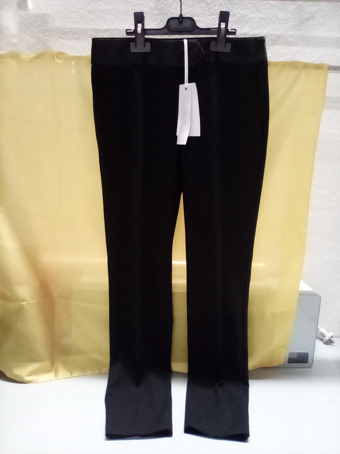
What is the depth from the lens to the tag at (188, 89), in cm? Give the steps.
Edge pixels: (185, 39), (185, 144)
Physical size parallel to the image plane ≈ 21.5 cm
Apparent size = 144 - 39 = 105 px
Focal length ≈ 370 px
Distance = focal length · physical size / apparent size = 370 · 21.5 / 105 = 75.8 cm
